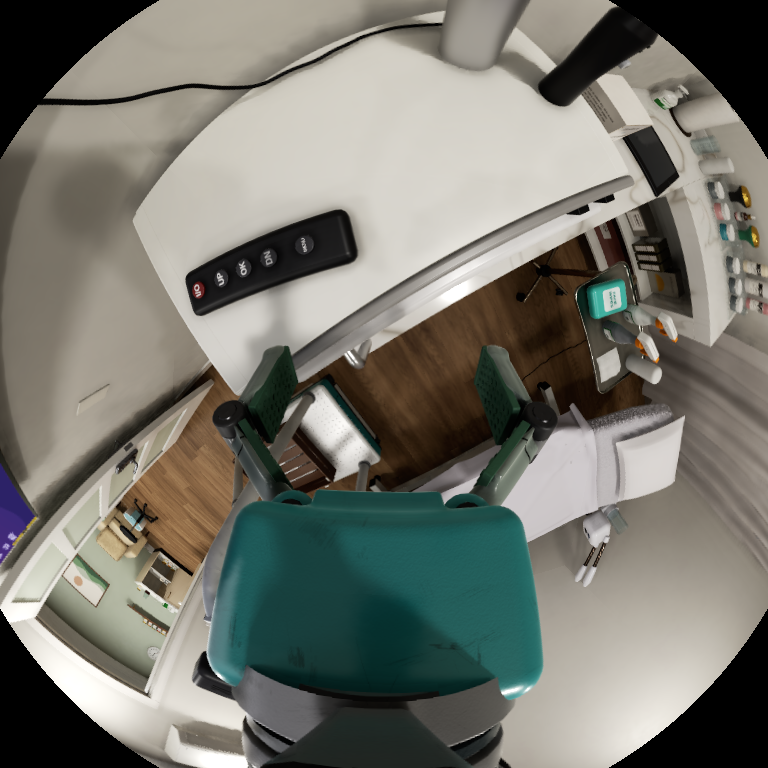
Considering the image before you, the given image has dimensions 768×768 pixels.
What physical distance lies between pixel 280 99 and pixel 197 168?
0.096 meters

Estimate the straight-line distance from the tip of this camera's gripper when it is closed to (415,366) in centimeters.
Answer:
142.3

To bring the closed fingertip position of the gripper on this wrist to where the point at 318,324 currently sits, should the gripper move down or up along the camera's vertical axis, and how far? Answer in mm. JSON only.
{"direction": "up", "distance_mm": 35}

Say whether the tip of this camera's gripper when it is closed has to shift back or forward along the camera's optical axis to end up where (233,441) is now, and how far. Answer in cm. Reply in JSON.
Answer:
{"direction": "back", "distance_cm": 4.4}

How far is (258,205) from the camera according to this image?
0.535ft

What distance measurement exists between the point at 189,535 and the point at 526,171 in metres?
4.342

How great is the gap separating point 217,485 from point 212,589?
2.078 m

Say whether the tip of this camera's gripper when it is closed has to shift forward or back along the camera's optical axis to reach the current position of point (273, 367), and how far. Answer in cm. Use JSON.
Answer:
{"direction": "back", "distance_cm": 2.1}

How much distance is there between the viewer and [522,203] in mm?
155

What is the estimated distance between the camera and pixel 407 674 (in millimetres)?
27

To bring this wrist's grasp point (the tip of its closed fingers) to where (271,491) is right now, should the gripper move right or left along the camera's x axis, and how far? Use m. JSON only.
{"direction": "left", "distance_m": 0.037}

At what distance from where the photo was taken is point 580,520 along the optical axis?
59.81 inches

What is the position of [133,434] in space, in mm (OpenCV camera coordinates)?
(-1704, 344, 1236)

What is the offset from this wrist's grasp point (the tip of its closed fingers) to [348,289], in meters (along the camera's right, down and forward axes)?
(-0.027, -0.059, 0.054)

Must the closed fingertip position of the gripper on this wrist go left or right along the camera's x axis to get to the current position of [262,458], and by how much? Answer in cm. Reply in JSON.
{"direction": "left", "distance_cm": 4.0}

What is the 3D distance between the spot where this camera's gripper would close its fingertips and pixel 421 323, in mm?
1364

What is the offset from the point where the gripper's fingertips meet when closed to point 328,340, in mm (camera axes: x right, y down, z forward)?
(-44, -23, 70)

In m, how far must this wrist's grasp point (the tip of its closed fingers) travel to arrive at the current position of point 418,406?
1.532

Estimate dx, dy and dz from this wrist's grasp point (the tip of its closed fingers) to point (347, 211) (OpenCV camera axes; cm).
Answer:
(-2.7, -11.5, 3.0)

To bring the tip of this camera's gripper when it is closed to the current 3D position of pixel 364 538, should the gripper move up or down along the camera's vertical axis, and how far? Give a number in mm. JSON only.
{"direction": "down", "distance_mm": 42}
